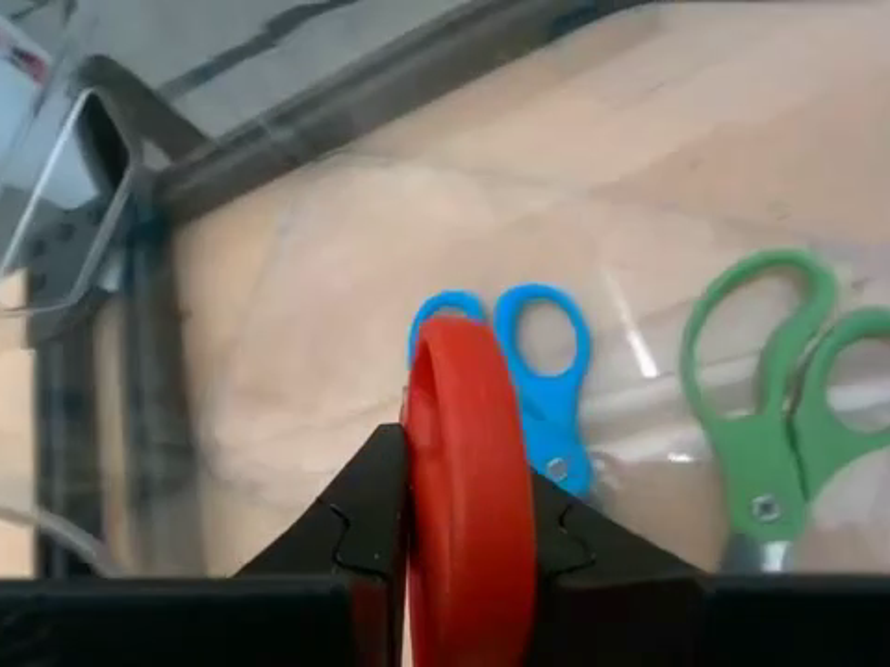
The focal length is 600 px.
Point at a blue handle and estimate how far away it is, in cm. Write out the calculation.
Pixel: (559, 460)
Opposite edges: (530, 285), (585, 494)
Span in the image = √((585 − 530)² + (494 − 285)²) = 216 px
Real span ≈ 6.7 cm
Distance = focal length × real span / span in the image = 600 × 6.7 / 216 = 18.6 cm
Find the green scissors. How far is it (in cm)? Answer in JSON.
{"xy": [787, 445], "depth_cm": 15.4}
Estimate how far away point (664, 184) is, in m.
0.190
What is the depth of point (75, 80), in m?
0.248
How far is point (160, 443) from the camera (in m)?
0.248
